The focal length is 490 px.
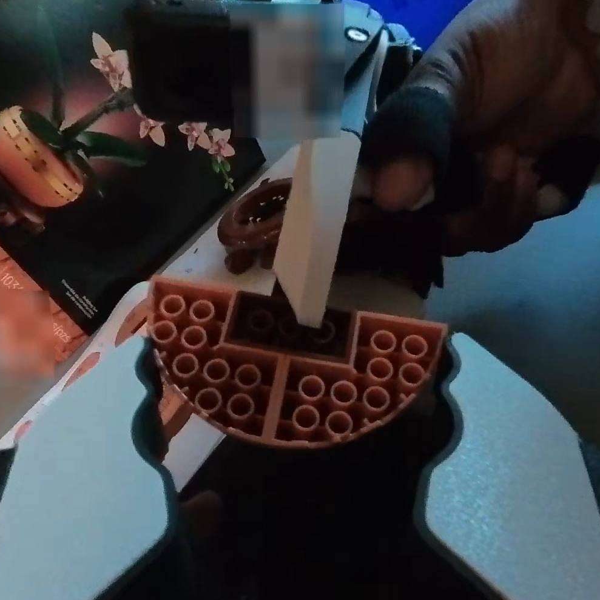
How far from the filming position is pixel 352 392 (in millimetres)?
119

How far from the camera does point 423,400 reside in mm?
196

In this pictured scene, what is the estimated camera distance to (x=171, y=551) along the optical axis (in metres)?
0.066

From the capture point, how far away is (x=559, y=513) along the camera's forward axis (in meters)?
0.071

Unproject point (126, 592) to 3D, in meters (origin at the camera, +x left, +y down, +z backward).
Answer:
(0.023, 0.039, -0.060)

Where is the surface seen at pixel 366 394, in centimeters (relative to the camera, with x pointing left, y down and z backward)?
(-1.7, 2.4, -11.9)

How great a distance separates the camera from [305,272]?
124 millimetres

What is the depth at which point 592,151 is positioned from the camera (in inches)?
8.24

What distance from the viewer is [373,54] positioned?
165mm

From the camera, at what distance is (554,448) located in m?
0.084

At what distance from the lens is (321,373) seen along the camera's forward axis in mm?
124
